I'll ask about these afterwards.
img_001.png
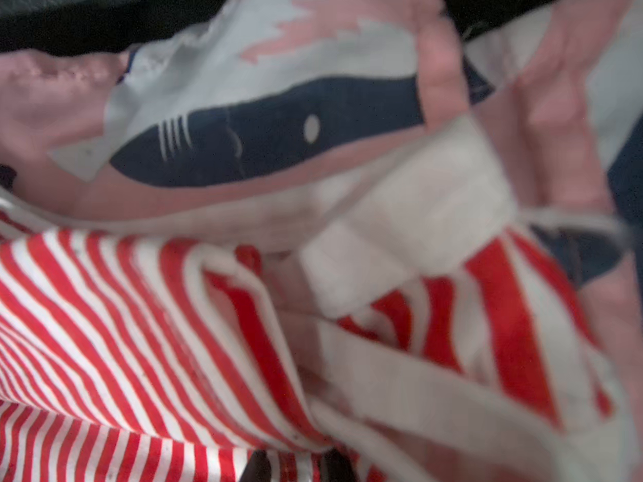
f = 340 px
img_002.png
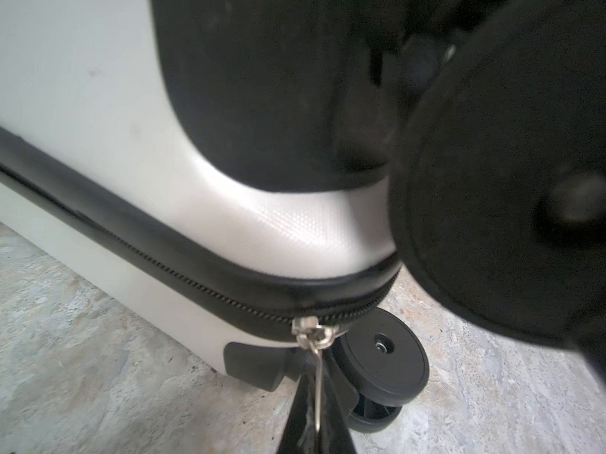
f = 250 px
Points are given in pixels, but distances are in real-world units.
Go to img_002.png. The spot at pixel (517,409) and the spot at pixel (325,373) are 0.189 m apart.
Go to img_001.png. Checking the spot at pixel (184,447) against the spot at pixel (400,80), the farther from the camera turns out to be the spot at pixel (184,447).
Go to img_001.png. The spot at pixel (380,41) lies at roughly 0.070 m from the camera.
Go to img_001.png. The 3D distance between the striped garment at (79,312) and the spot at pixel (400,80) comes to 0.083 m.
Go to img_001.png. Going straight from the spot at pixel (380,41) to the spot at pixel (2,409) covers 0.155 m.
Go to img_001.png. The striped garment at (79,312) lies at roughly 0.074 m from the camera.
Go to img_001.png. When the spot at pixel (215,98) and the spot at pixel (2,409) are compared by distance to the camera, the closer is the spot at pixel (215,98).
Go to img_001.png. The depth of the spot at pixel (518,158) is 0.070 m.
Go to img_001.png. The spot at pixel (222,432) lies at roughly 0.080 m from the camera.
